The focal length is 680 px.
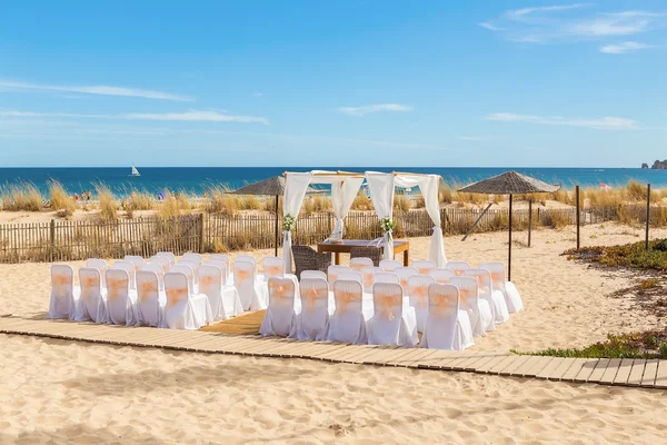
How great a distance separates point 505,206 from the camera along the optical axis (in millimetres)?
27422

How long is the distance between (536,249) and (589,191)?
39.8 ft

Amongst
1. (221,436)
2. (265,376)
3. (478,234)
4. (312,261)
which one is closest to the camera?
(221,436)

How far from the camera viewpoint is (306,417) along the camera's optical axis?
5688mm

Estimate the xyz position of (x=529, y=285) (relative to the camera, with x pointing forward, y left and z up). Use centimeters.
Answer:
(1298, -374, -120)

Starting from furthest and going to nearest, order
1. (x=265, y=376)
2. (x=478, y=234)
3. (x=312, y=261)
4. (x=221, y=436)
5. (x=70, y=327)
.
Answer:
1. (x=478, y=234)
2. (x=312, y=261)
3. (x=70, y=327)
4. (x=265, y=376)
5. (x=221, y=436)

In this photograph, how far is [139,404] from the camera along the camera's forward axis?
602cm

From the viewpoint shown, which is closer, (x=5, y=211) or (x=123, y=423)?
(x=123, y=423)

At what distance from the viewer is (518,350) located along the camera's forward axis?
8.14 meters

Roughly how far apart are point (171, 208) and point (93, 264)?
10.8m

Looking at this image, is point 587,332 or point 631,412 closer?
point 631,412

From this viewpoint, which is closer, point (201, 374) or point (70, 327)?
point (201, 374)

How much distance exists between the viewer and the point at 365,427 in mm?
5449

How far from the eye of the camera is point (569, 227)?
22.7 meters

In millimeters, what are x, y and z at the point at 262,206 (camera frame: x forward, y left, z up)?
(25078, 2601, 594)

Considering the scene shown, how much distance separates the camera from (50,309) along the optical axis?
985cm

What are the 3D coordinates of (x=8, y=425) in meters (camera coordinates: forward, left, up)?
(5.48, 2.62, -1.63)

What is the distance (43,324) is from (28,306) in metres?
2.11

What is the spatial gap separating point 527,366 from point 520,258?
1005cm

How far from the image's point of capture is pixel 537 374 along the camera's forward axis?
6512 mm

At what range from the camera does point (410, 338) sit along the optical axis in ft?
26.8

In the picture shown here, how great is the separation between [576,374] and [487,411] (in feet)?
4.11

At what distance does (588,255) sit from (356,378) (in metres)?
11.2
